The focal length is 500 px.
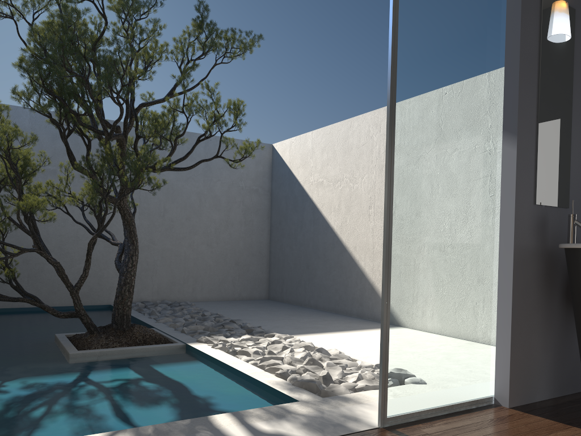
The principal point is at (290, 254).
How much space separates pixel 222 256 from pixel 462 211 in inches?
235

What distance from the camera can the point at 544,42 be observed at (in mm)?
3039

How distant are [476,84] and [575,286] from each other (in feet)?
4.19

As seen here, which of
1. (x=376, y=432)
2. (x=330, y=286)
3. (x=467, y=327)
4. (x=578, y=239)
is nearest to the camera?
(x=376, y=432)

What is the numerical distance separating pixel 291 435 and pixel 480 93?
7.19 feet

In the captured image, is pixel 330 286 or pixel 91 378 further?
pixel 330 286

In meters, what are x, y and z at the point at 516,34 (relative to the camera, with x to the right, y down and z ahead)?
(1.33, -1.29, 2.95)

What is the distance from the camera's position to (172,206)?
7990mm

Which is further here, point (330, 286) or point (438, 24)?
point (330, 286)

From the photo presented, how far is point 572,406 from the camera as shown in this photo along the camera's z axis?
3029 millimetres

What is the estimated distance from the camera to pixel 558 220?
3174mm

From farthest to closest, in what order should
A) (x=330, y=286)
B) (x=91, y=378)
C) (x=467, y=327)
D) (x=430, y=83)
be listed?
(x=330, y=286)
(x=91, y=378)
(x=467, y=327)
(x=430, y=83)

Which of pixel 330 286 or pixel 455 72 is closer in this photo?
pixel 455 72

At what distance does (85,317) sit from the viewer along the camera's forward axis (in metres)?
4.56

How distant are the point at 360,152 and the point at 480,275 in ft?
13.5

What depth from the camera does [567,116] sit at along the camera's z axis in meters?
3.18

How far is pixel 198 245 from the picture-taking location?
324 inches

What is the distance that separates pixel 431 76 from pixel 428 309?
1270 millimetres

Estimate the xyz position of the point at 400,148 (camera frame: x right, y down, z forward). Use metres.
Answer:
(0.57, -0.55, 2.62)

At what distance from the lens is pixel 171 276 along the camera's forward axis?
801cm

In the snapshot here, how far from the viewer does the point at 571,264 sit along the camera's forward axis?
9.31 feet

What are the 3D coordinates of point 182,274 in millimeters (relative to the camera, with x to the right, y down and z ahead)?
(-1735, 323, 8099)

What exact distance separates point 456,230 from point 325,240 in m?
4.62
